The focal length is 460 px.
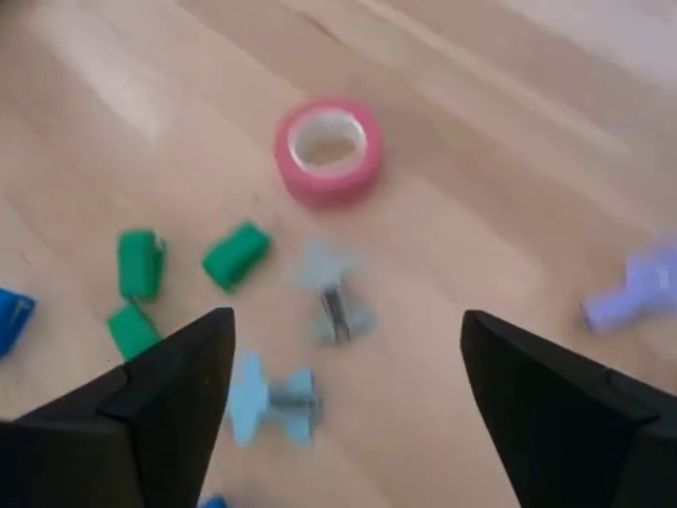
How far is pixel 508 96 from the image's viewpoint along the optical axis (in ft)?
0.942

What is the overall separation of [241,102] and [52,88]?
0.145 m

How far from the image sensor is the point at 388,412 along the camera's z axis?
0.733ft

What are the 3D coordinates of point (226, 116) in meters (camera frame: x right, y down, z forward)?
(-0.074, -0.090, 0.297)

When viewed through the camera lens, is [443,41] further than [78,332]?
Yes

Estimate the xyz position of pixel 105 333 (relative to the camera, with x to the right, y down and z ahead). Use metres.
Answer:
(-0.131, 0.045, 0.248)

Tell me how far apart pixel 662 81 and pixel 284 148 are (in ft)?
0.754

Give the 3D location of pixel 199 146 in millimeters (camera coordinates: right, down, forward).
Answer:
(-90, -70, 290)

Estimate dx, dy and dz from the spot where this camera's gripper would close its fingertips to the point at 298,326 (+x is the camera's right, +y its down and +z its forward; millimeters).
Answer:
(-26, 20, 133)

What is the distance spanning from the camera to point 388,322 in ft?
0.786

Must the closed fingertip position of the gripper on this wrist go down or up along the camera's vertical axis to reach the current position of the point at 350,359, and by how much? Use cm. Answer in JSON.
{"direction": "down", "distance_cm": 3.5}

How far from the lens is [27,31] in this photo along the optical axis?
1.120ft

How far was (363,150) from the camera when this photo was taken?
0.259 m

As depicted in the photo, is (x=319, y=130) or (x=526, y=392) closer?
(x=526, y=392)

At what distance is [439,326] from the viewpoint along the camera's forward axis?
23.7 cm

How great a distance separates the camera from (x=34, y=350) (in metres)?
0.247

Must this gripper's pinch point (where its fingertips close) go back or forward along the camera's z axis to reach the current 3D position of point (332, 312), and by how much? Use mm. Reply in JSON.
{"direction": "forward", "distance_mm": 124}

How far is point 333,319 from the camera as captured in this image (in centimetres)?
23.3

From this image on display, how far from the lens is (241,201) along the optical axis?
0.273m

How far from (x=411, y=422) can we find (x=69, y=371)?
18.4cm

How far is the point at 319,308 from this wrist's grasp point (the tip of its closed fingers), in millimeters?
137

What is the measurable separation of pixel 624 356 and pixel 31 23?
460 millimetres

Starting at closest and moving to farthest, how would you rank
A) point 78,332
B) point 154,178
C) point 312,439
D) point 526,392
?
point 526,392, point 312,439, point 78,332, point 154,178

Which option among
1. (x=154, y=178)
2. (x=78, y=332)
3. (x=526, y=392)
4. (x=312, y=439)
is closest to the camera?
(x=526, y=392)

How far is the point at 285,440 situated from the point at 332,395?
31 mm

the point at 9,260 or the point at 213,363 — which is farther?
the point at 9,260

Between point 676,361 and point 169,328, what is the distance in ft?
0.831
